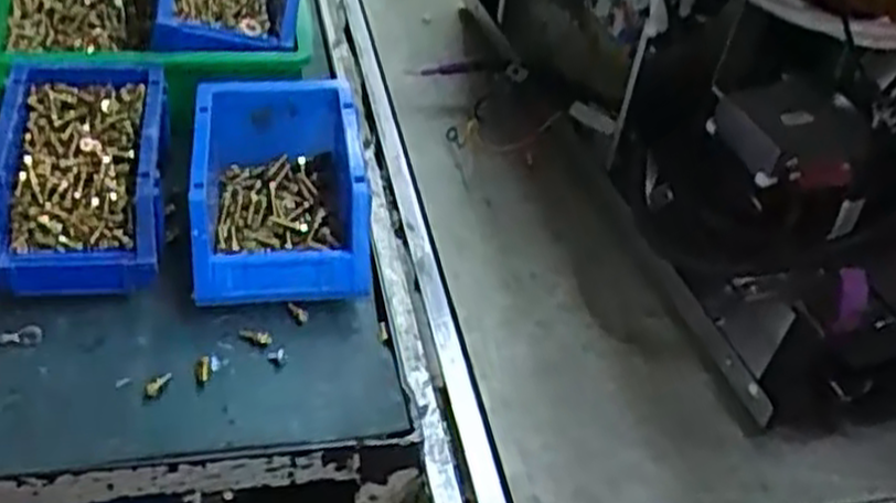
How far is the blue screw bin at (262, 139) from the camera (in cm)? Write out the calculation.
Edge pixels: (279, 81), (279, 302)
True size ≈ 14.9 cm
Size in the image = 302 - 81 = 221 px
Focal length ≈ 870 px
Depth = focal length * true size / size in the image = 870 * 14.9 / 221 = 58.7 cm
